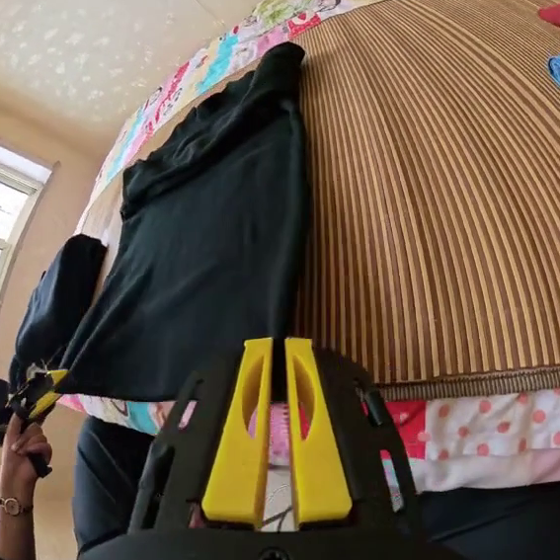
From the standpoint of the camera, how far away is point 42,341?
1.658 ft

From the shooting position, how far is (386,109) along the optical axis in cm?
27.3

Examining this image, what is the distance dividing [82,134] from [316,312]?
2.214 m

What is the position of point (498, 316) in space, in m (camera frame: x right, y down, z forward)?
(0.145, 0.016, 0.150)

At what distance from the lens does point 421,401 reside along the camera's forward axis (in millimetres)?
162

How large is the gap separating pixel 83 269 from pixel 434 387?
827mm

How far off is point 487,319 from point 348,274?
0.369 feet

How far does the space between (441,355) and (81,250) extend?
85.9 cm

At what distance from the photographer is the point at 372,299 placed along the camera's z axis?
20.5 cm

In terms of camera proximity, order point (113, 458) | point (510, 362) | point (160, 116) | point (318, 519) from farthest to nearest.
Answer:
point (160, 116), point (113, 458), point (510, 362), point (318, 519)

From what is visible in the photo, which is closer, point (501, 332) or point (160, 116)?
point (501, 332)

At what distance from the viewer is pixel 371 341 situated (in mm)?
192

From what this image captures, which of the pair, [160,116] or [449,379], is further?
[160,116]

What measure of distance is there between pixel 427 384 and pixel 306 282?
0.130 metres

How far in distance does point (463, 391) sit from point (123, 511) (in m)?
0.547

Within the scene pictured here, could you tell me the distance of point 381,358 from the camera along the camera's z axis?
7.21 inches

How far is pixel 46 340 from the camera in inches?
19.98

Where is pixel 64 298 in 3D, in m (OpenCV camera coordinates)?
(-0.541, 0.018, 0.575)

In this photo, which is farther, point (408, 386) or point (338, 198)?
point (338, 198)

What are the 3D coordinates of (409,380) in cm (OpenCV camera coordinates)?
(8.9, 6.5, 16.7)

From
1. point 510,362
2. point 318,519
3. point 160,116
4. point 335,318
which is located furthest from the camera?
point 160,116

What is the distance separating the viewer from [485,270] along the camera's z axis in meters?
0.164

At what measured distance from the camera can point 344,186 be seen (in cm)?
26.4
